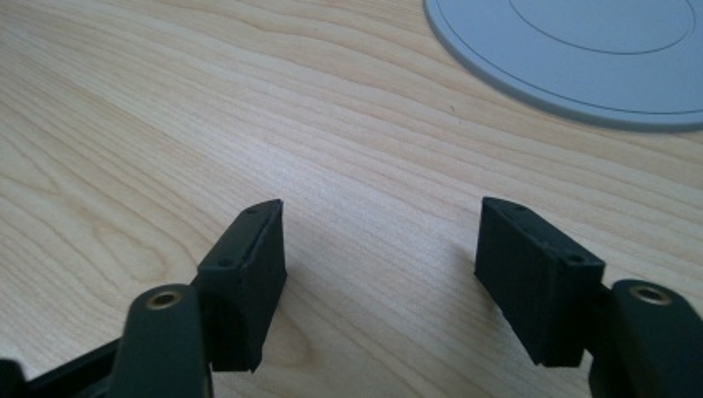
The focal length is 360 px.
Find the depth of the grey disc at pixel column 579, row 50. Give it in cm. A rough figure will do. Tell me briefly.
The grey disc at pixel column 579, row 50 sits about 15 cm away.
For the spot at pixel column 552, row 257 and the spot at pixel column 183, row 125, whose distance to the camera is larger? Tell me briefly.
The spot at pixel column 183, row 125 is further away.
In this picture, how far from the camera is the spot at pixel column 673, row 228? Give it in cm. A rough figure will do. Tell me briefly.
It's roughly 11 cm from the lens.
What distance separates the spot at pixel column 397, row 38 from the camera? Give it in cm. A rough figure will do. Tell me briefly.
17 cm.
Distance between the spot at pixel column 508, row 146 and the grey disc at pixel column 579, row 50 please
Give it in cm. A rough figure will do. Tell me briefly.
Just about 6 cm.
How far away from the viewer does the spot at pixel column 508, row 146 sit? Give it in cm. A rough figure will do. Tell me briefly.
The spot at pixel column 508, row 146 sits about 13 cm away.
